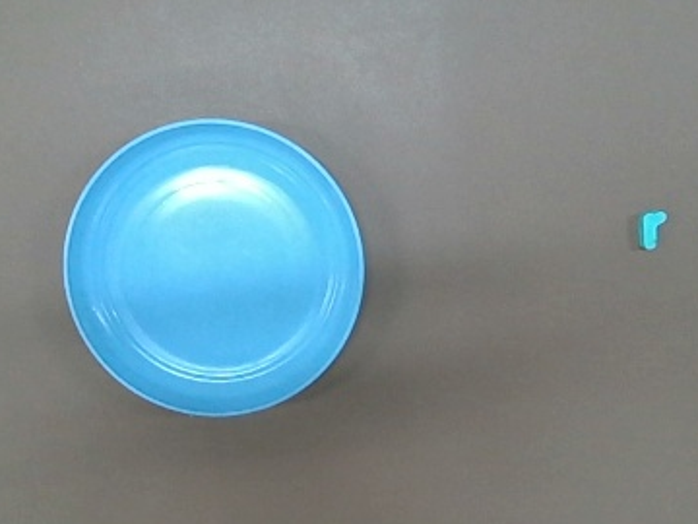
The real-world width of the blue plate at 212,266 is close to 20.0 cm.
